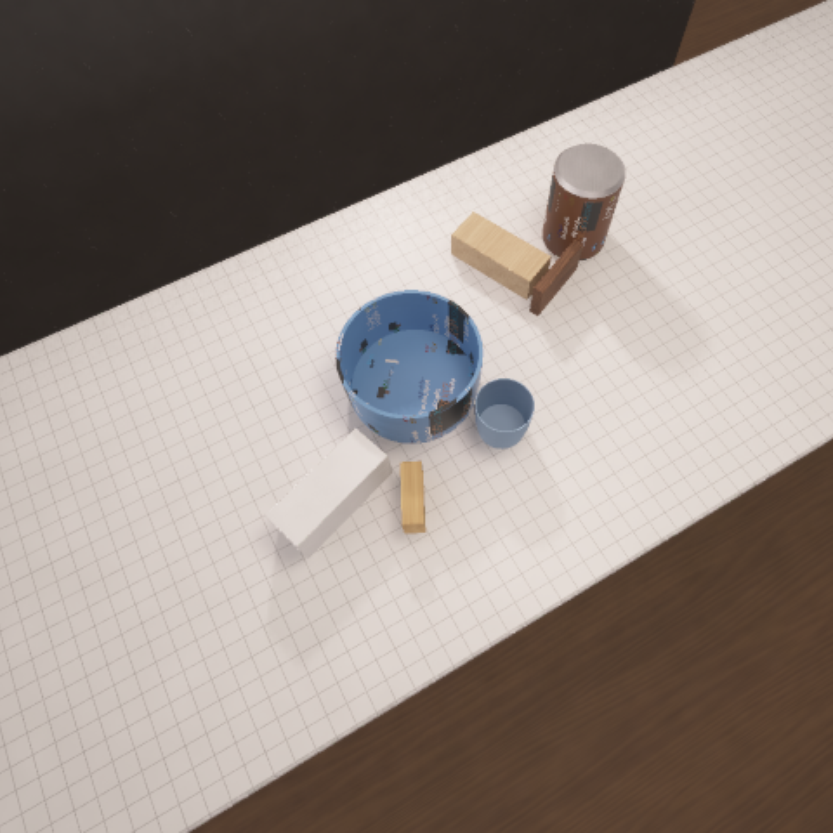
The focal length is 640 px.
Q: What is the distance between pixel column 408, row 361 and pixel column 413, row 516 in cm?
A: About 18 cm.
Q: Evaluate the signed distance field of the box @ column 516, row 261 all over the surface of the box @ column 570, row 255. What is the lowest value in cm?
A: About 1 cm.
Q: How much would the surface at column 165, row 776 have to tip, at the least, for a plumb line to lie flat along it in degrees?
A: About 90°.
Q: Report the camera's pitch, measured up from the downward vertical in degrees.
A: About 24°.
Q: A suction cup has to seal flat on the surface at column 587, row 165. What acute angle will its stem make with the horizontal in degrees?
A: About 90°.
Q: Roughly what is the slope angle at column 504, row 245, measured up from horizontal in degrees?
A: About 0°.
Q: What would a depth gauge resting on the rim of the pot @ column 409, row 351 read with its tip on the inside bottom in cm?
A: About 6 cm.
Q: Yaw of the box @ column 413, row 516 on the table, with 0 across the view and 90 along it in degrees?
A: About 88°.
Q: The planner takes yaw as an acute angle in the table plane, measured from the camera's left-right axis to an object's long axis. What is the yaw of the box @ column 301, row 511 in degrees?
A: About 47°.
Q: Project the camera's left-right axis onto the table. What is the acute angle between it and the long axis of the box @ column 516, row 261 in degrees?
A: About 38°.
